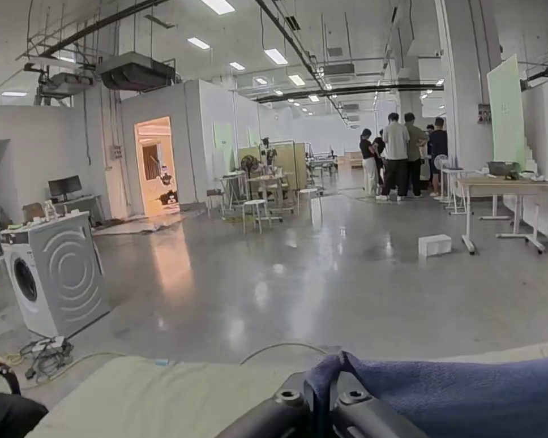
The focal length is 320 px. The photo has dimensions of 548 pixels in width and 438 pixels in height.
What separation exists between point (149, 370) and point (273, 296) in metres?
1.582

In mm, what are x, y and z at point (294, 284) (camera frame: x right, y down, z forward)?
(153, 512, 2489)

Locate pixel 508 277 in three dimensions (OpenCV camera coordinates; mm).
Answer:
(1841, 454, 2058)

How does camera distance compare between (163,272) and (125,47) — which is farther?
(125,47)

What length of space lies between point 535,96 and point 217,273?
3.949 meters

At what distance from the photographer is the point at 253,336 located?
1862 mm

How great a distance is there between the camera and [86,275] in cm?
227.1

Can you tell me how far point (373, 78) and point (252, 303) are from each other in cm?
609.9

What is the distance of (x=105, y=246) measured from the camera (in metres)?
4.042

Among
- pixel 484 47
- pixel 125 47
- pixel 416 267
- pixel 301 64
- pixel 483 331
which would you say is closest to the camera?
pixel 483 331

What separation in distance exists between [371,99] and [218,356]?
19.879ft

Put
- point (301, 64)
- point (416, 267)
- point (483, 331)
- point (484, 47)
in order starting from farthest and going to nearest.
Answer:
point (301, 64), point (484, 47), point (416, 267), point (483, 331)

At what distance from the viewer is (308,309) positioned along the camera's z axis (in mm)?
2092

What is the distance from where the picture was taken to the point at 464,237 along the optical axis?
2.898 m

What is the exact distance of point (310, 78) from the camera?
655.7 centimetres

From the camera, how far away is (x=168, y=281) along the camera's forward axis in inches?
110.21

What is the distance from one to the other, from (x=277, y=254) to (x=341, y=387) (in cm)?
309.8

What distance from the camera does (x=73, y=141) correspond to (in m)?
6.498

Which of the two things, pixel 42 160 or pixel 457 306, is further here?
pixel 42 160

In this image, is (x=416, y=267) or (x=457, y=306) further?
(x=416, y=267)

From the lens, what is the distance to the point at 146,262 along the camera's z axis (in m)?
3.345

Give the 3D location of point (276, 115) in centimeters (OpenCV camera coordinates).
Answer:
(1.8, -223.1, 672.5)

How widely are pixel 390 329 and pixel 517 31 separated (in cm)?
648.1
